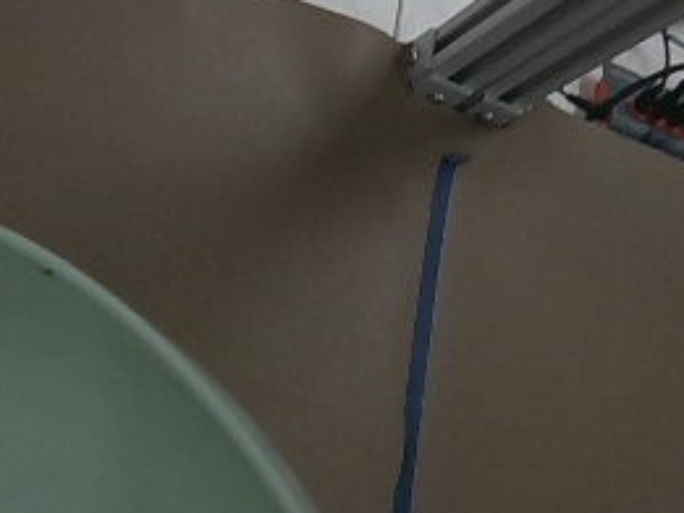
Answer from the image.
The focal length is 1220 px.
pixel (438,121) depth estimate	66 cm
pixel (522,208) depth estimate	68 cm
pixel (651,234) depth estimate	72 cm
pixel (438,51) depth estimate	64 cm
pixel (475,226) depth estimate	66 cm
